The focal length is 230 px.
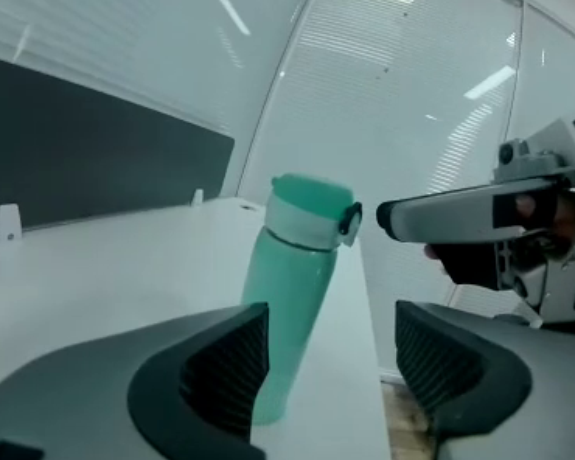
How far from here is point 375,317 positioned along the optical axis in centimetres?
113.0

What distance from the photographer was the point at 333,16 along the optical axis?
86.3 cm

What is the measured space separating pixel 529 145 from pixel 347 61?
1069mm

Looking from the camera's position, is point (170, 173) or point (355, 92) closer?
point (170, 173)

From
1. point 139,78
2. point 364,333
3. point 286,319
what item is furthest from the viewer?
point 139,78

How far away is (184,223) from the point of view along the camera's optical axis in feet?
2.054

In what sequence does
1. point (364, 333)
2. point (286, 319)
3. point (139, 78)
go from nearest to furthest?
point (286, 319), point (364, 333), point (139, 78)

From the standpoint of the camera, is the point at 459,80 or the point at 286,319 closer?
the point at 286,319

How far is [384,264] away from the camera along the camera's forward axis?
1057mm

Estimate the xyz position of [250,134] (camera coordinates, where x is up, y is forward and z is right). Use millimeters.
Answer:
(436, 1038, -180)

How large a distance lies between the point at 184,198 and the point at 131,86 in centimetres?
36.6

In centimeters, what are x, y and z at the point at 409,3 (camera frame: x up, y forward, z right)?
(113.9, 74.3, 57.1)

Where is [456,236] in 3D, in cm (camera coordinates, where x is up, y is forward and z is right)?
(-0.6, 10.3, 8.7)

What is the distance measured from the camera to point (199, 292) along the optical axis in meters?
0.378

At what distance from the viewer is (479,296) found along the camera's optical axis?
970 millimetres

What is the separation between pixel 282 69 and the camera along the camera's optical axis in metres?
0.979

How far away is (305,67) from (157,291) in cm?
108.5

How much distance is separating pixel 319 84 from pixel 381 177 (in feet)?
1.740

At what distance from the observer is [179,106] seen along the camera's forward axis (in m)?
0.586

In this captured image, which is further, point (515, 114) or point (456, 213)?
point (515, 114)

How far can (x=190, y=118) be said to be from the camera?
65.0 centimetres

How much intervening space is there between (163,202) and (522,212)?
2.422ft

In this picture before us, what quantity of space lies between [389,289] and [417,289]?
142 mm
